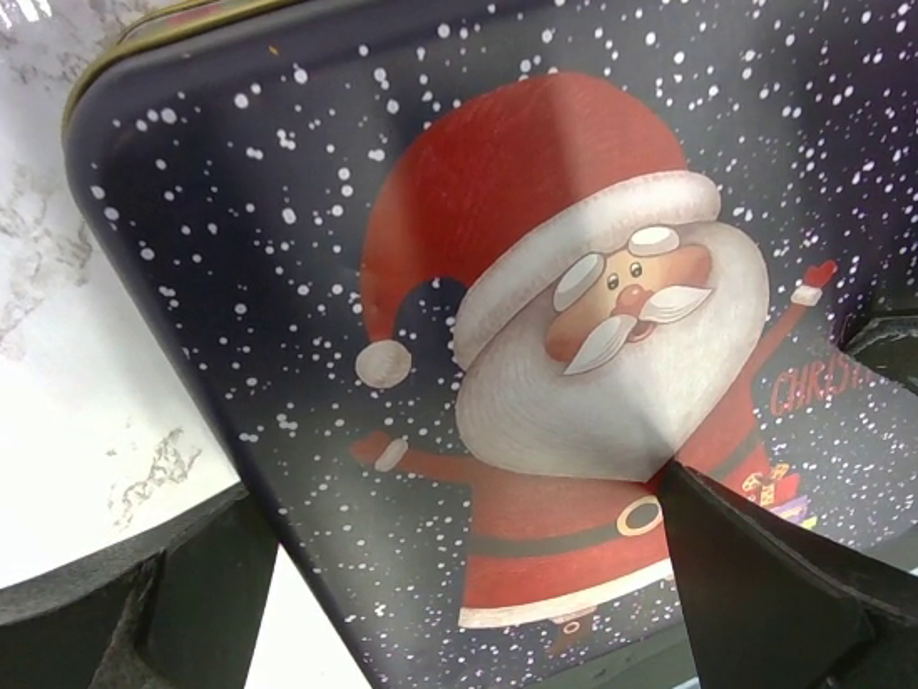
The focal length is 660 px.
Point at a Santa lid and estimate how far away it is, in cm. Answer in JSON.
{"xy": [544, 174], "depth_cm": 9.3}
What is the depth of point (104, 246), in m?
0.080
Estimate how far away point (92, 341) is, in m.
0.151
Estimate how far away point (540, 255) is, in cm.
10.1
